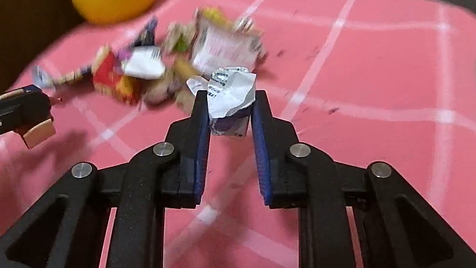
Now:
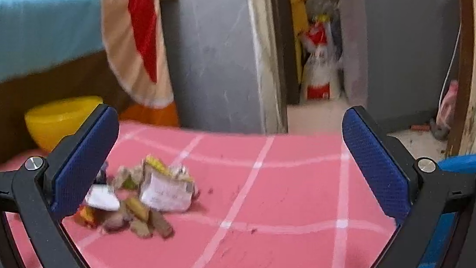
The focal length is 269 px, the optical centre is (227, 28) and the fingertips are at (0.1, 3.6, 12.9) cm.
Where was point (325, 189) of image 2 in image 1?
[422, 64]
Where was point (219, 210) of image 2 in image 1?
[291, 78]
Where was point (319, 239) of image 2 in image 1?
[417, 133]
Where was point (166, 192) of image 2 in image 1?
[224, 52]
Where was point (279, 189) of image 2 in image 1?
[365, 56]
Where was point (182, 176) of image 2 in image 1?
[246, 30]
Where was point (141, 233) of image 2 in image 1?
[188, 108]
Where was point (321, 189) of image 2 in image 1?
[417, 62]
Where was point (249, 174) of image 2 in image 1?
[329, 34]
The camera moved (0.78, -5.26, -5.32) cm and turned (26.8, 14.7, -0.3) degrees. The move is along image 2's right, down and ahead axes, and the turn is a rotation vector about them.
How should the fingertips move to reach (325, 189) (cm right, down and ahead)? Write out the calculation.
In image 1: (422, 64)
Lens distortion: too large to triangulate
Depth by eye ≈ 21.5 cm
Right of the camera ≈ 9.7 cm
Down from the camera ≈ 15.7 cm
From the fingertips = (right, down, depth) − fingertips = (9.7, 15.7, 21.5) − (0.1, 3.6, 12.9) = (9.6, 12.1, 8.6) cm
If I closed now, would that point be between the fingertips? no
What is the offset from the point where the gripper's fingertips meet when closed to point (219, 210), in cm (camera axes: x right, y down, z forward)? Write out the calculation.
In image 1: (291, 78)
Lens distortion: too large to triangulate
Depth by eye ≈ 22.5 cm
Right of the camera ≈ -0.7 cm
Down from the camera ≈ 18.2 cm
From the fingertips = (right, down, depth) − fingertips = (-0.7, 18.2, 22.5) − (0.1, 3.6, 12.9) = (-0.8, 14.6, 9.6) cm
If I closed now, would that point be between the fingertips? no
